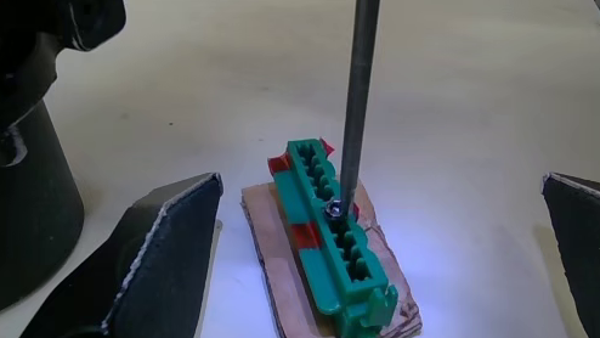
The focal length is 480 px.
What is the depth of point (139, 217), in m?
0.07
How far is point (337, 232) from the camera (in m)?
0.10
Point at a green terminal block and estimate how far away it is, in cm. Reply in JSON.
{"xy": [352, 291], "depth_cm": 8.7}
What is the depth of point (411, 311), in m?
0.10
